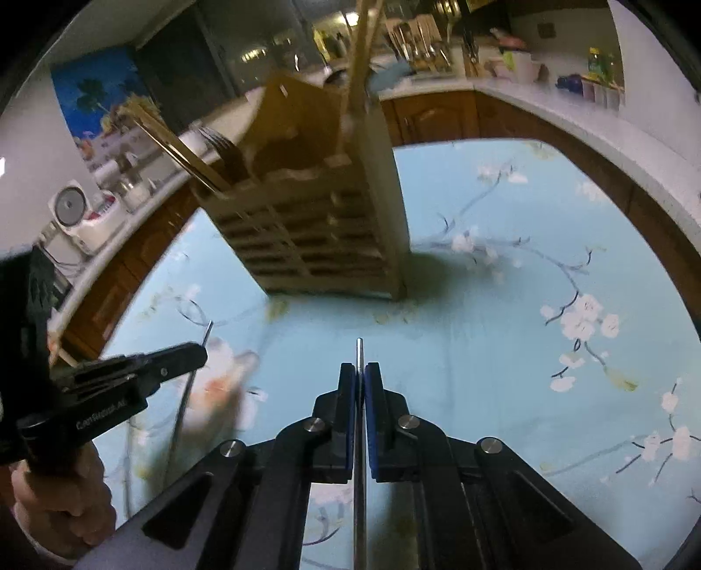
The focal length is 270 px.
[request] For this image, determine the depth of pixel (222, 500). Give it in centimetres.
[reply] I'd say 4.0 cm.
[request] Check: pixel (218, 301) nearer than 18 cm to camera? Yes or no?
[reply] no
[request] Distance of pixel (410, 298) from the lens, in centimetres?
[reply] About 20.7 cm.
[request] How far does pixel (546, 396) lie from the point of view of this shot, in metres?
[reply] That's 0.125 m.
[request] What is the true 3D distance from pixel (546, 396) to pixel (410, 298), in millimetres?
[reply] approx 124 mm
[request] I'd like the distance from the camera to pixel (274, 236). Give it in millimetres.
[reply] About 195 mm from the camera.
